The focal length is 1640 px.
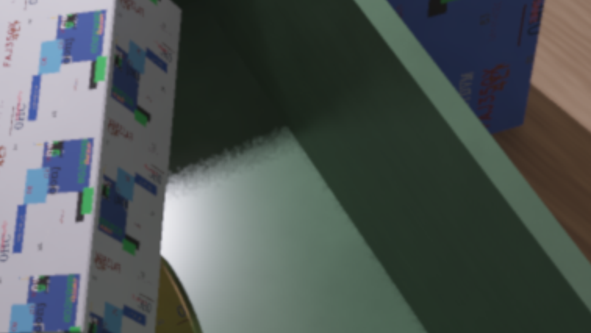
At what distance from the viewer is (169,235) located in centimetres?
86.1

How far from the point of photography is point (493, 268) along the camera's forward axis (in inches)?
28.00

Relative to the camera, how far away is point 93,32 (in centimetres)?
69.7

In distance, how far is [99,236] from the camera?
0.671m

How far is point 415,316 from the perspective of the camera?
2.726ft
